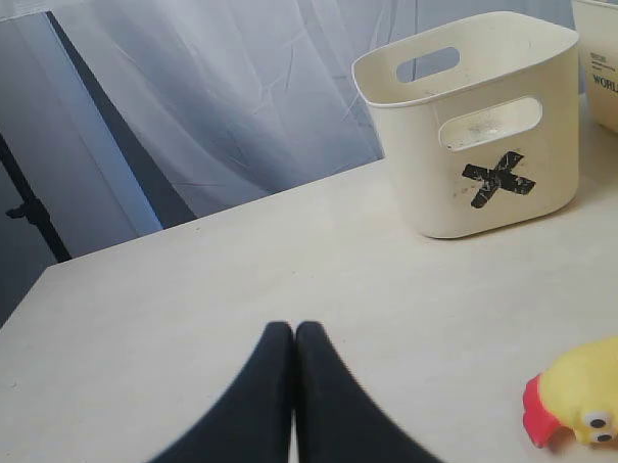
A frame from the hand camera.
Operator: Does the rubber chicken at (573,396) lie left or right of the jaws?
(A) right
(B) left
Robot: (A) right
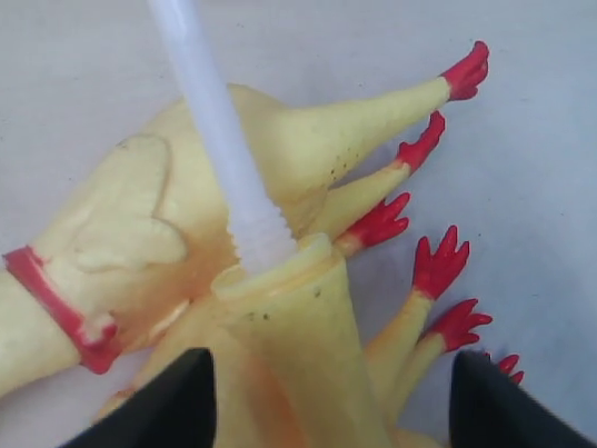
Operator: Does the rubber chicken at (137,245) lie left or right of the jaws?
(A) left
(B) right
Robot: (A) left
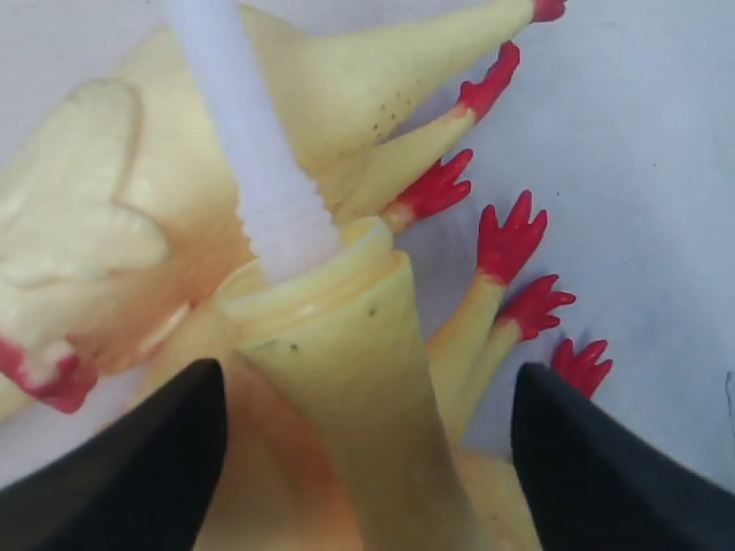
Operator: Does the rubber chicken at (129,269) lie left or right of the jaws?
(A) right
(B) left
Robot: (B) left
